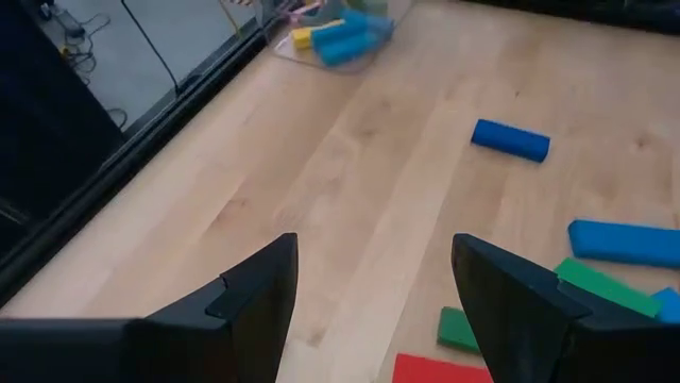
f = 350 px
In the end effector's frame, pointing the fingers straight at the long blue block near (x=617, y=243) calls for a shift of 20.9 cm to the right and 7.4 cm down.
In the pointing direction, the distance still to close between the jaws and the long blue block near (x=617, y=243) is 14.7 cm.
